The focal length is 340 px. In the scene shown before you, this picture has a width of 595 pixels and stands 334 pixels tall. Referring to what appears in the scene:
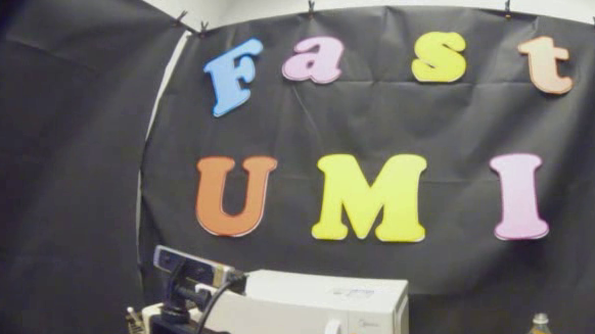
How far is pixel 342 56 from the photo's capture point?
3.866 feet

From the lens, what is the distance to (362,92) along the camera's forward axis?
1.10 m

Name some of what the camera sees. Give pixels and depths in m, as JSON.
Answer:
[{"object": "microwave", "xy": [319, 332], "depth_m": 0.515}]

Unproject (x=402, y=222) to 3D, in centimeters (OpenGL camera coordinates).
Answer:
(30.8, -18.6, -92.0)

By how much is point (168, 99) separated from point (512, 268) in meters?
1.41

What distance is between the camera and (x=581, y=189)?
2.288ft

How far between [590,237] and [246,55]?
4.786 ft

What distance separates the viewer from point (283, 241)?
1.05 meters

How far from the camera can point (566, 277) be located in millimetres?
638

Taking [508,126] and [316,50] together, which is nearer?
[508,126]

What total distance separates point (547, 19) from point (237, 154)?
1349mm

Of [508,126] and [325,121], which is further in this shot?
[325,121]

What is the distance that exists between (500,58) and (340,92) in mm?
586

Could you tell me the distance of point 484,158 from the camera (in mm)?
871

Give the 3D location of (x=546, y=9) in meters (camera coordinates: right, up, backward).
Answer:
(0.932, 0.844, -0.955)

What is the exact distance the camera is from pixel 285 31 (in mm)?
1315

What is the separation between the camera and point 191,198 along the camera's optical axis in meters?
1.16
